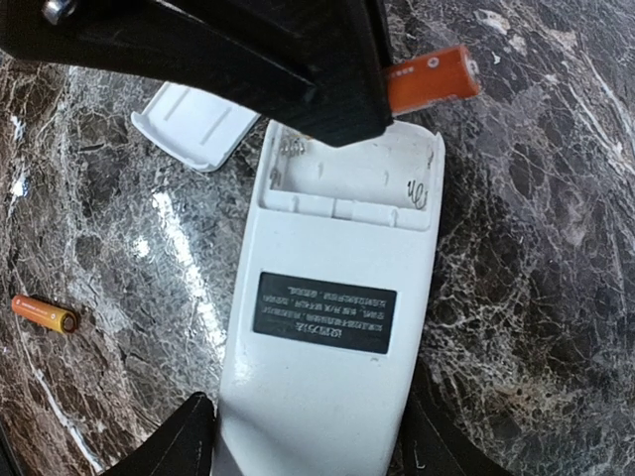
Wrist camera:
Pixel <145, 322> and pixel <97, 90>: which one is nearer to the camera?
(1) pixel <145, 322> (2) pixel <97, 90>
(1) pixel <145, 322>

How distant is pixel <145, 322> from pixel <516, 363>?
(1) 23.2 cm (2) 13.2 cm (3) 40.7 cm
(2) 13.2 cm

Looking at this photo, what's the depth of pixel <496, 226>?
(1) 10.0 cm (2) 16.0 cm
(1) 10.0 cm

What's the z-distance of pixel <322, 323> from the camera?
(1) 2.3 cm (2) 8.8 cm (3) 17.4 cm (4) 4.5 cm
(2) 8.8 cm

whether pixel <516, 363> is farther from the viewer than pixel <401, 54>
(1) Yes (2) No
(2) No

Looking at this photo, what's the depth of pixel <493, 81>?
(1) 10.7 cm (2) 20.4 cm (3) 39.0 cm (4) 5.6 cm
(1) 10.7 cm

